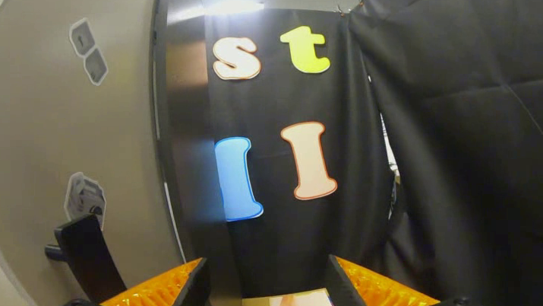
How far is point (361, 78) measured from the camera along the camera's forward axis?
0.932 metres

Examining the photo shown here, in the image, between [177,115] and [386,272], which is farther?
[386,272]

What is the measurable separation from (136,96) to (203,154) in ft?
0.781

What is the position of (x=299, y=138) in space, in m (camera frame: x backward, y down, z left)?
(-0.878, -0.062, -0.103)

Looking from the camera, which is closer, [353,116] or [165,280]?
[165,280]

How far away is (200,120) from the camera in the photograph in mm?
461

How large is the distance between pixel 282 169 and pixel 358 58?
65.0 centimetres

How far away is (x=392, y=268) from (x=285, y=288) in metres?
0.433

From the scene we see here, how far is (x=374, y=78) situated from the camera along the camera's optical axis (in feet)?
2.881

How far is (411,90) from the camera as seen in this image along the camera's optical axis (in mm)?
667

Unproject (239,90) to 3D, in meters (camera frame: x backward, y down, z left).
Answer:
(-0.856, -0.262, 0.116)

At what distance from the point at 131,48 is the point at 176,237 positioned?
0.912 feet

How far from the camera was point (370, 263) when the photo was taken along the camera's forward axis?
84.7cm

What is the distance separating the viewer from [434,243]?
0.575 m

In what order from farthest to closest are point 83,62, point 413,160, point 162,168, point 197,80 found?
point 413,160 > point 197,80 > point 162,168 > point 83,62

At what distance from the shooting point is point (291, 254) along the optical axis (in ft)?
2.686

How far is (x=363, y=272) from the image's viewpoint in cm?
11.1

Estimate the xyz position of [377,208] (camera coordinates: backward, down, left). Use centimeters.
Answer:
(-86.1, 24.3, -41.9)

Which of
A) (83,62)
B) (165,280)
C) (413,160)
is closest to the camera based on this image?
(165,280)

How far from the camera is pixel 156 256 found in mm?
222

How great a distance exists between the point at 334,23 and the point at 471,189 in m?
1.010

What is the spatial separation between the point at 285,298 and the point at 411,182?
58.7cm

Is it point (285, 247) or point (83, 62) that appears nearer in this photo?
point (83, 62)
